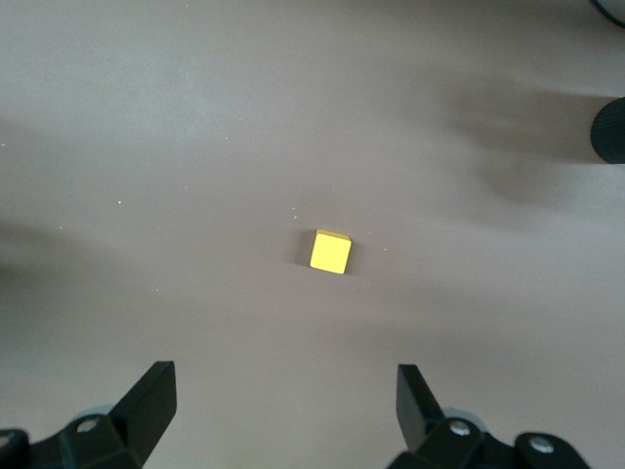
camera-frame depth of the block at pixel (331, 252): 21.2 inches
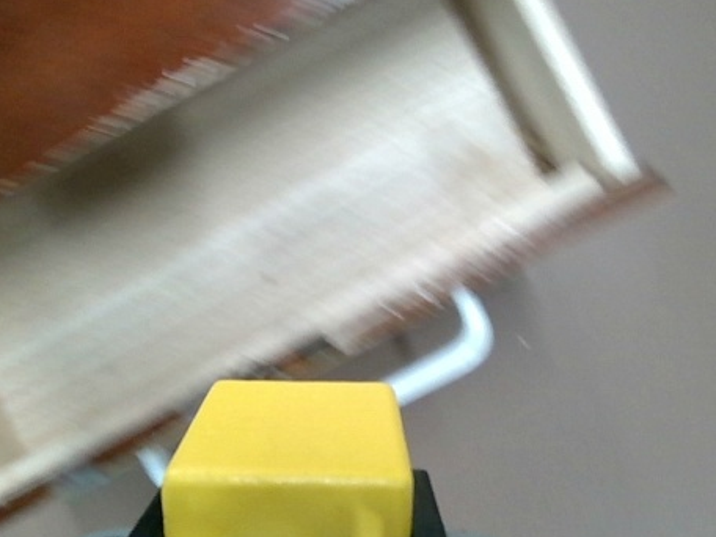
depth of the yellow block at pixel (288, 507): 4.6 inches
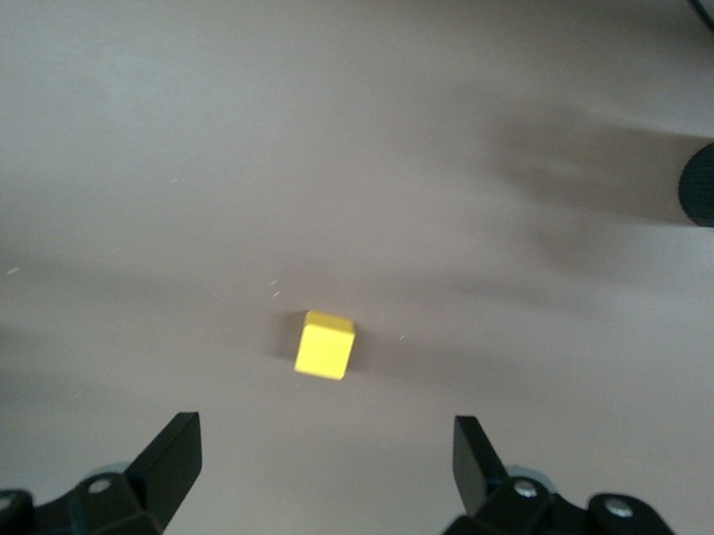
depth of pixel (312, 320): 17.4 inches
